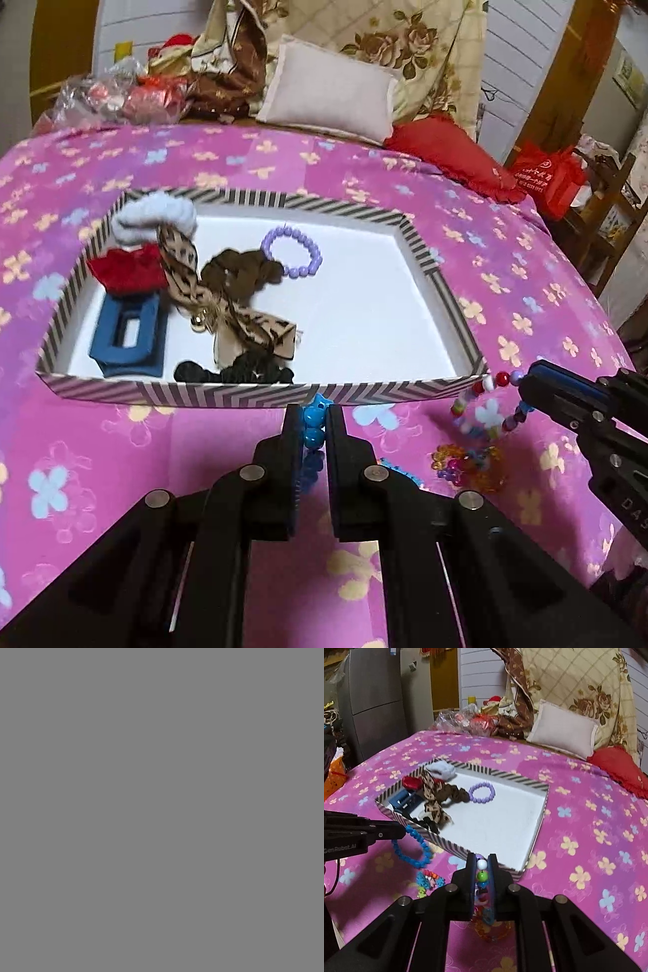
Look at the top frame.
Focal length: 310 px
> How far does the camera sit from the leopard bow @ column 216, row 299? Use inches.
8.7 in
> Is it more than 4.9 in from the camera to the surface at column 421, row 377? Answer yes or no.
Yes
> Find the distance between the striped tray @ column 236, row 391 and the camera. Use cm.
16.7 cm
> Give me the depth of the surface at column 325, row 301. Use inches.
10.8 in
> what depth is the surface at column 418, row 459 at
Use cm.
20.1 cm
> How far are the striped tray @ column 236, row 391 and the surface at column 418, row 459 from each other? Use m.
0.137 m
